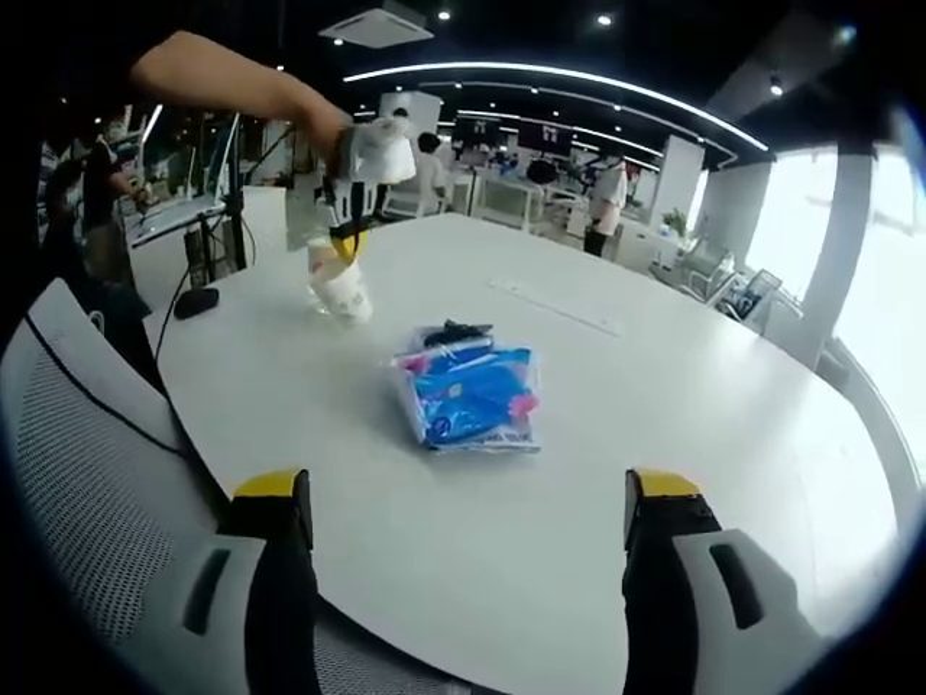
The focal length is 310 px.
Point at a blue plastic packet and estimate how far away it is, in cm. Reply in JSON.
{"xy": [468, 397], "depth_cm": 29.2}
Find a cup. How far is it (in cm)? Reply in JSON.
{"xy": [340, 294], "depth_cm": 36.6}
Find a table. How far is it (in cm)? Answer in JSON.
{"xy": [682, 391], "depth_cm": 41.3}
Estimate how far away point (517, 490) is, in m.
0.253
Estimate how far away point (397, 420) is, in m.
0.300
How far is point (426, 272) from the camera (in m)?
0.633
